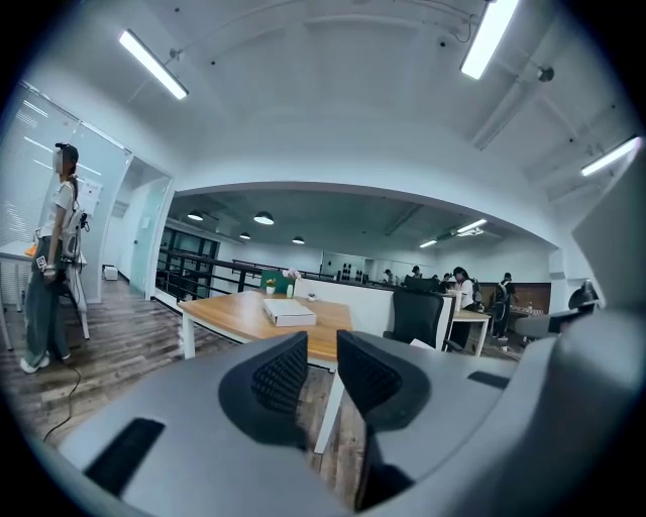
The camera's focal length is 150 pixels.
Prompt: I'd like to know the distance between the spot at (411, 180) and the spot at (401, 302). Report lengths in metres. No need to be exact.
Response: 1.47 metres or so.

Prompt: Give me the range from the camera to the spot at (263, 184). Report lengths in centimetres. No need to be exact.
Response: I'd estimate 195 centimetres.

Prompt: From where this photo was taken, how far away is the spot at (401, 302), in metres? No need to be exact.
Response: Somewhere near 1.40 metres.

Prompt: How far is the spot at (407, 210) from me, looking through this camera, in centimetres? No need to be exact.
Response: Looks like 447 centimetres.

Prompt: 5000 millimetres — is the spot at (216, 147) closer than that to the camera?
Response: Yes

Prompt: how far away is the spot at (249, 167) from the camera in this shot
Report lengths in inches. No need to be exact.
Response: The depth is 78 inches.

